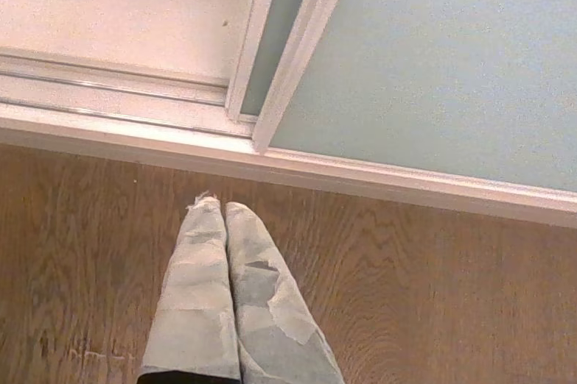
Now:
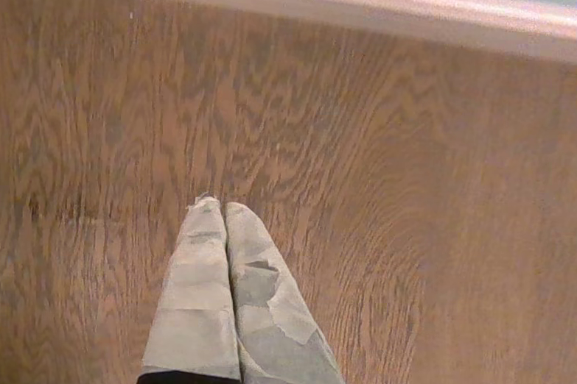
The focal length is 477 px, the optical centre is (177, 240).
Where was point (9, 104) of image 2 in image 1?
[29, 253]
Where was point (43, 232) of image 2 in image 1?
[51, 367]
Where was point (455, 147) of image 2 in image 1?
[416, 289]
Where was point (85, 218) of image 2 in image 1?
[90, 353]
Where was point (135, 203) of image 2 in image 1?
[136, 340]
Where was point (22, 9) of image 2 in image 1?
[45, 176]
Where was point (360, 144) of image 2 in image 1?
[333, 287]
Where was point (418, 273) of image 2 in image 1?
out of view
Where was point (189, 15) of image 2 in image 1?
[183, 181]
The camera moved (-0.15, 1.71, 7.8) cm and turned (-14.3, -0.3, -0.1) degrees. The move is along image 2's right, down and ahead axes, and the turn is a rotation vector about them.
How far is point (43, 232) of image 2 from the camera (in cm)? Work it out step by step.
Match in image 1: (51, 367)
Lens distortion: small
Corrected for the turn = (51, 367) rotated by (14.3, 0.3, 0.1) degrees = (58, 245)
Parallax in x = 58 - 43 = 15 px
Pixels from centre = 58 - 177 = -119 px
Depth = (focal length * move right - pixels from centre * move ahead) / parallax = (477 * (-0.15) - (-119) * 7.8) / 15 = (-71.55 - (-928.2)) / 15 = 856.65 / 15 = 57.1 cm
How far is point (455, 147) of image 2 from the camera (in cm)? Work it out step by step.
Match in image 1: (416, 289)
Lens distortion: small
Corrected for the turn = (416, 289) rotated by (14.3, 0.3, 0.1) degrees = (420, 170)
Parallax in x = 420 - 455 = -35 px
Pixels from centre = 420 - 177 = 243 px
Depth = (focal length * move right - pixels from centre * move ahead) / parallax = (477 * (-0.15) - 243 * 7.8) / (-35) = (-71.55 - 1895.4) / (-35) = -1966.95 / (-35) = 56.2 cm
